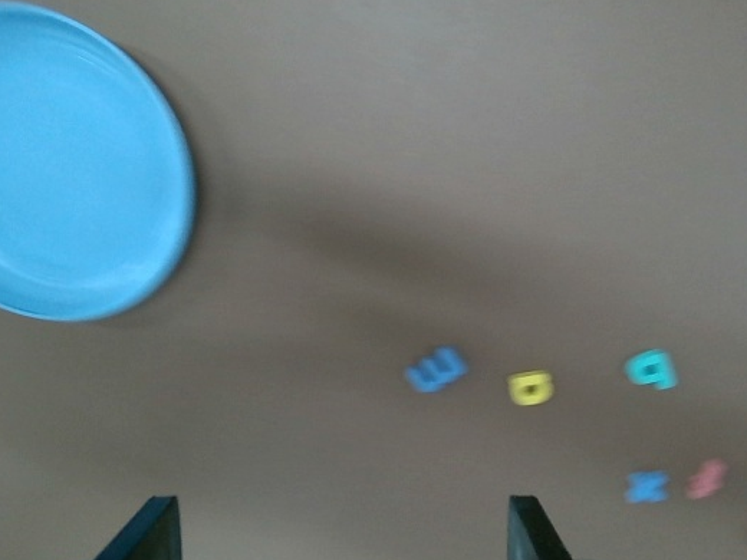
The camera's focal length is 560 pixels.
1. Relative to my gripper, is the blue plate seen at (x=55, y=180) on the left or the right?
left
2. Ignoring left-right and up-down, how far ahead of the fingers along the approach axis is the blue plate seen at (x=55, y=180)? Answer in centimeters. Just the number.
22.0
